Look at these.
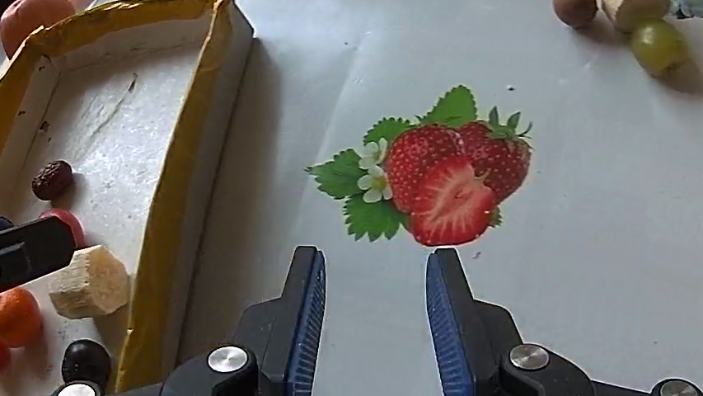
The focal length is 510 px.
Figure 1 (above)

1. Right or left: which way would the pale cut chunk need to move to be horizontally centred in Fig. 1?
right
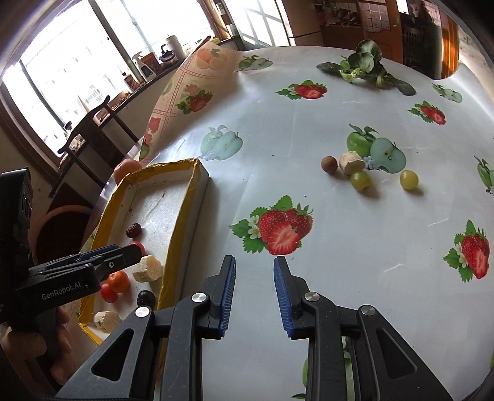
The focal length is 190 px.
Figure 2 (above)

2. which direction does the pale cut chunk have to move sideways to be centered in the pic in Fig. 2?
right
